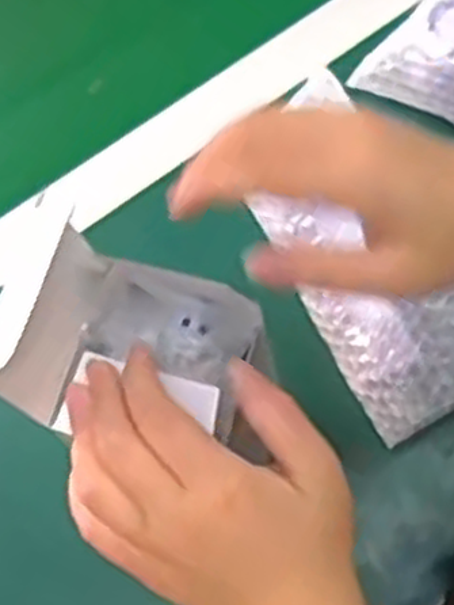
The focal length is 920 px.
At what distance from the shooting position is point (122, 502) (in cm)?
34.7

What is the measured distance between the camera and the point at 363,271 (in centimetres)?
32.7

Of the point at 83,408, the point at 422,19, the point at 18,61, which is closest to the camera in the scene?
the point at 83,408

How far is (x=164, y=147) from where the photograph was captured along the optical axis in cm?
60.0

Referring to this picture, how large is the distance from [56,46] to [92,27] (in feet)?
0.10

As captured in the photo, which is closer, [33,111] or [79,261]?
[79,261]

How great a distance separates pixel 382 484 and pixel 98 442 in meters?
0.22

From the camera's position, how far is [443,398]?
18.95 inches

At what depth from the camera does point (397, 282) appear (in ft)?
1.07

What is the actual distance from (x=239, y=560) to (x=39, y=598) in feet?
0.69

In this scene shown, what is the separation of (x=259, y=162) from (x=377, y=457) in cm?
24.3

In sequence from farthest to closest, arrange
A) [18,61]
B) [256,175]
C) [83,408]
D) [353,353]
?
[18,61] → [353,353] → [83,408] → [256,175]

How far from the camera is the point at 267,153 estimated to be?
0.32 metres

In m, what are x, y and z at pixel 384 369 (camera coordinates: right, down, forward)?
(0.082, 0.034, 0.484)

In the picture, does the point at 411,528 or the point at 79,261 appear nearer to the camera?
the point at 79,261

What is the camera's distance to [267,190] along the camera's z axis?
327 millimetres

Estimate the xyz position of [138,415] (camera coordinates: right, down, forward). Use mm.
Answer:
(-32, 40, 345)

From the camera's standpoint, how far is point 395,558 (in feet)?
1.66

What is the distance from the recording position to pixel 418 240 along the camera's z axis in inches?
12.73

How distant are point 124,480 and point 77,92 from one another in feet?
1.20

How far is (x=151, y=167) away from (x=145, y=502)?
29.3cm

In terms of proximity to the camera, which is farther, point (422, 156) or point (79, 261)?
point (79, 261)

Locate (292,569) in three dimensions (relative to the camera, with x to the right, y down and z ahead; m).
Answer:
(0.024, 0.095, 0.347)
